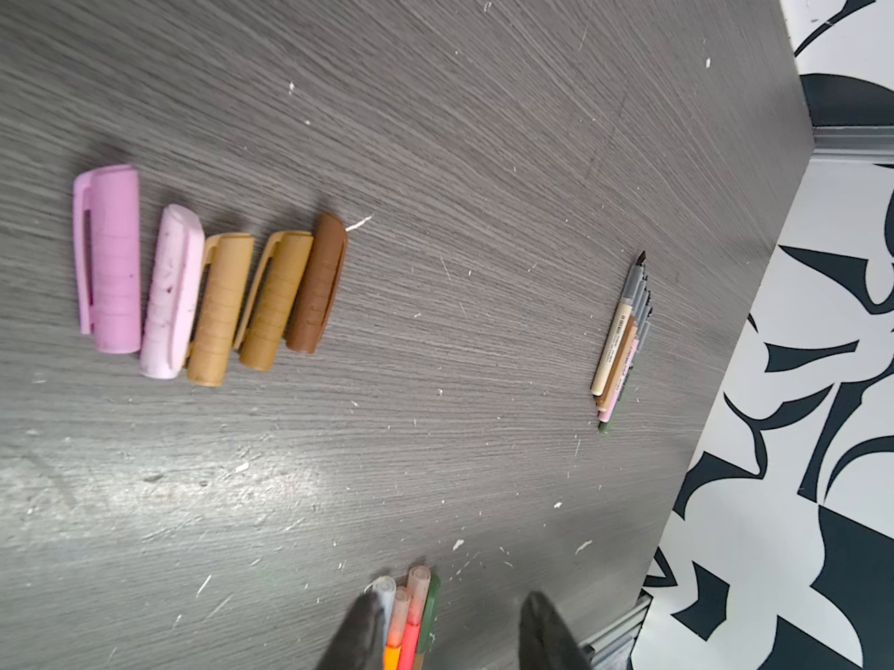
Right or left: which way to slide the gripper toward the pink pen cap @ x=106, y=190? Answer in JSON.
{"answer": "left"}
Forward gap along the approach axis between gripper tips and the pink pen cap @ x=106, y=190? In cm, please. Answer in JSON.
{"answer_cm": 8.9}
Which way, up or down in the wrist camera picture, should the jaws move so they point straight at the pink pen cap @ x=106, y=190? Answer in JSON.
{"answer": "up"}
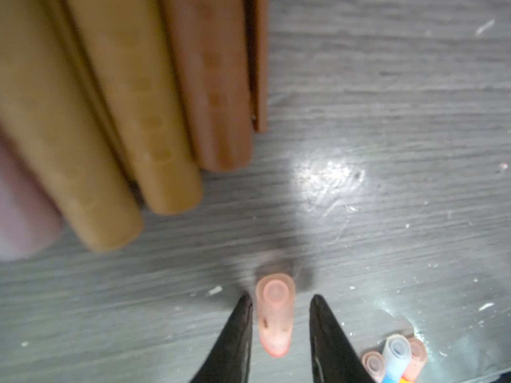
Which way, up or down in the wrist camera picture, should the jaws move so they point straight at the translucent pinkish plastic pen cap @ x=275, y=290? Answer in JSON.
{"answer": "up"}
